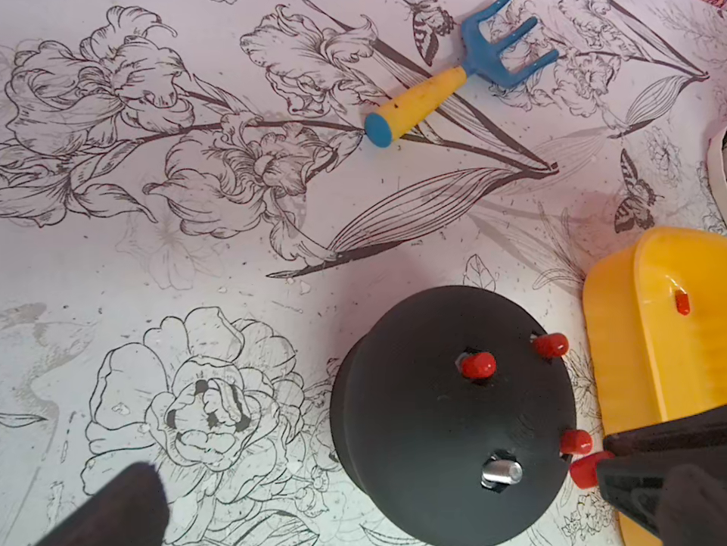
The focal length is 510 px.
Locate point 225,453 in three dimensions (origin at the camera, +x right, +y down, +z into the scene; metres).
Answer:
(-0.069, 0.085, 0.285)

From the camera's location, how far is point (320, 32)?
1.186ft

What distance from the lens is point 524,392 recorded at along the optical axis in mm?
221

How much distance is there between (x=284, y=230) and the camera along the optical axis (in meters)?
0.320

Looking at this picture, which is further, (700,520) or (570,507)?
(570,507)

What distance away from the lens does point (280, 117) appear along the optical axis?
1.100 feet

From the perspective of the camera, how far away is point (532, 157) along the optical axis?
1.388 ft

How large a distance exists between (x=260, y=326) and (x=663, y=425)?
209 mm

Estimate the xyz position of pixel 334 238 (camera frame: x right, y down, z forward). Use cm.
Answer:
(-1.8, -2.2, 33.3)

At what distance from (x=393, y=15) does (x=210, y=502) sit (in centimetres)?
33.6

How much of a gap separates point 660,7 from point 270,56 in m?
0.525

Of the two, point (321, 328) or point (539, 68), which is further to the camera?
point (539, 68)

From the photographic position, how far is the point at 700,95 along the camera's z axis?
565mm

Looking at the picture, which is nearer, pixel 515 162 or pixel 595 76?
pixel 515 162

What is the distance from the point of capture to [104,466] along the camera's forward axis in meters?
0.263

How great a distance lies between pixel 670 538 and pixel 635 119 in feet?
1.648

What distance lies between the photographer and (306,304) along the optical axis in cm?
31.7

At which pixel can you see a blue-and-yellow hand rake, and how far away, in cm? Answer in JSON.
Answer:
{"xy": [460, 76], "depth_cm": 38.5}
